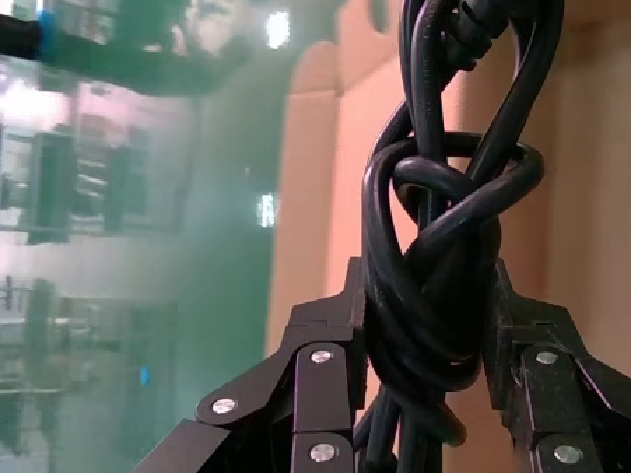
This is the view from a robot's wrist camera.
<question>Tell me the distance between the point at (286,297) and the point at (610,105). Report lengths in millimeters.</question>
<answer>252 millimeters</answer>
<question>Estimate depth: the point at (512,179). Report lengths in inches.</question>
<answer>5.3 inches</answer>
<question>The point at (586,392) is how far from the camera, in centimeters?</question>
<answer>11.1 centimeters</answer>
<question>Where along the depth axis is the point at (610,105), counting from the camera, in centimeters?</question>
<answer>24.3 centimeters</answer>
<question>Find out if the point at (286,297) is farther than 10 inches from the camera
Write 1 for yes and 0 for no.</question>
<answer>1</answer>
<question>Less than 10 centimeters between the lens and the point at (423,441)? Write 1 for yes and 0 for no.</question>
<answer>0</answer>
